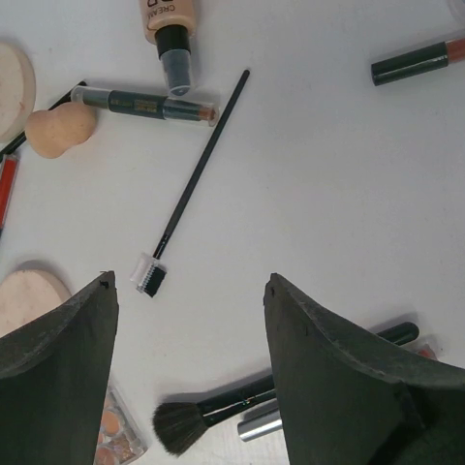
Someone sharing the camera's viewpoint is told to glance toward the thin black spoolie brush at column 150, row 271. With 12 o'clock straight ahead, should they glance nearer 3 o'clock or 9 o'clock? 9 o'clock.
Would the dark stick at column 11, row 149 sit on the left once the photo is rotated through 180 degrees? No.
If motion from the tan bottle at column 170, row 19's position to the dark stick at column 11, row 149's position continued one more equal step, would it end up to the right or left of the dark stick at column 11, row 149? Left.
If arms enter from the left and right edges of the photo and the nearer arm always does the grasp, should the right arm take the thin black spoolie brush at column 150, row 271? No.
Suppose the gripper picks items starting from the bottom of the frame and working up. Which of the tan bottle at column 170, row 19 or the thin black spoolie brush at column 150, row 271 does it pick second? The tan bottle.
